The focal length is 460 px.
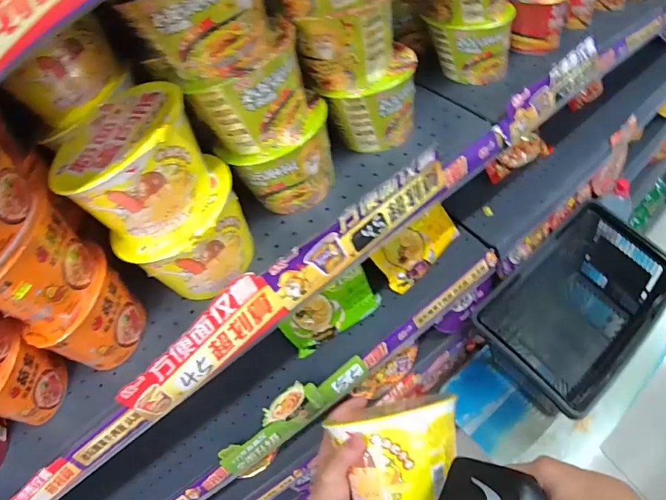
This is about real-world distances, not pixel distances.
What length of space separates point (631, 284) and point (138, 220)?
1.122 metres

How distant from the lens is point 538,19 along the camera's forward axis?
57.3 centimetres

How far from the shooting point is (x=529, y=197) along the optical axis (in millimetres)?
857

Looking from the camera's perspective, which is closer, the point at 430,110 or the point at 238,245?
the point at 238,245

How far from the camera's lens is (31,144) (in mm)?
448

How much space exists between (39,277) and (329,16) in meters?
0.372

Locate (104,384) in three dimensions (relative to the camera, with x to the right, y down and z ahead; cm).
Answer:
(-27.4, 15.5, 47.6)

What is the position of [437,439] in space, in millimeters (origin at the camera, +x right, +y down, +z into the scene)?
(102, 181, 403)

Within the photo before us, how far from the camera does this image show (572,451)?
0.884 meters

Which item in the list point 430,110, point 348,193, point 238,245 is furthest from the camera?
point 430,110

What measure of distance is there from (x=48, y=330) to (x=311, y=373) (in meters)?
0.446

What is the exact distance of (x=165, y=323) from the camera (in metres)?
0.503

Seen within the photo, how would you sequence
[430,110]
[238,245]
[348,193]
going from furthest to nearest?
[430,110] → [348,193] → [238,245]

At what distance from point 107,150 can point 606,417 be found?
1.191 m

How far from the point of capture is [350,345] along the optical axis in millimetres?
751

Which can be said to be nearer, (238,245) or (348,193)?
(238,245)

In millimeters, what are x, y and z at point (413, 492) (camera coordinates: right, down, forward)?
(78, 229, 384)

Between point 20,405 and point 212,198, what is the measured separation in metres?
0.332

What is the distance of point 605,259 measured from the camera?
103.6 cm

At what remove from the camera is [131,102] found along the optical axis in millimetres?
403

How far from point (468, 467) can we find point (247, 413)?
0.432 meters

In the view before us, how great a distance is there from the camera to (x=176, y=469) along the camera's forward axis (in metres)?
0.672
